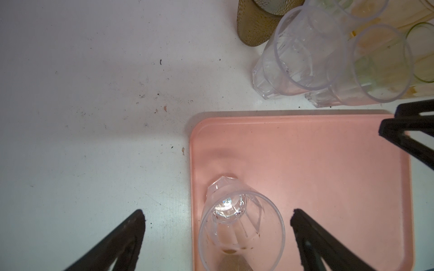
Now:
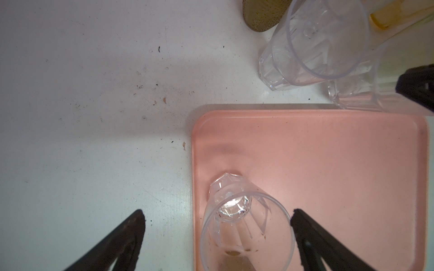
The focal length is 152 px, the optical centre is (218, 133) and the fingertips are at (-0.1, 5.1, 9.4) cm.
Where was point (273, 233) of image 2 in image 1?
[266, 231]
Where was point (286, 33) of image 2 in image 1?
[274, 50]
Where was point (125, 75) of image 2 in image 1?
[128, 86]
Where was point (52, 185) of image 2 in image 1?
[55, 189]
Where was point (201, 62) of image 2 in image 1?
[199, 74]
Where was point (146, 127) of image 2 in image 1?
[147, 133]
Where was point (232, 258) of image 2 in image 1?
[229, 256]
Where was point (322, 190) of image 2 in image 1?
[313, 191]
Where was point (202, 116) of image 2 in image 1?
[199, 122]
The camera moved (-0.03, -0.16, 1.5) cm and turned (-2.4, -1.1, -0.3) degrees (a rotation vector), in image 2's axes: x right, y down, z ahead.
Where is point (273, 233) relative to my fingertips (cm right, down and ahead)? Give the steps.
In image 1: (266, 231)
Lens distortion: small
With the camera's turn undone = (266, 231) rotated by (2.4, 1.1, 0.3) degrees = (267, 223)
Parallax in y = 223 - 233 = -10 px
Pixels from centre = 223 - 133 = 90 px
Depth = (focal length * move down - pixels from centre * move ahead) / parallax = (152 * (-0.16) - 90 * 1.5) / (-10) = (-24.32 - 135) / (-10) = -159.32 / (-10) = 15.9 cm
Right of the camera: about 5.7 cm
Down from the camera: about 9.8 cm
Offset = (right, down, depth) - fingertips = (5.7, 9.8, 15.9) - (-0.1, 5.1, 9.4) = (5.8, 4.7, 6.5) cm
If I closed now, would that point be between the fingertips? no
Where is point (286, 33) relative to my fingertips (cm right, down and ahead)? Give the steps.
In image 1: (274, 50)
Lens distortion: small
With the camera's turn undone = (274, 50) rotated by (2.4, 1.1, 0.3) degrees = (279, 41)
Parallax in y = 41 - 33 = 8 px, too small to triangulate
Depth: about 13.5 cm
Right of the camera: about 6.0 cm
Down from the camera: about -8.3 cm
Offset = (right, down, depth) - fingertips = (6.0, -8.3, 13.5) - (-0.1, 5.1, 9.4) = (6.1, -13.4, 4.1) cm
If I closed now, would that point be between the fingertips? no
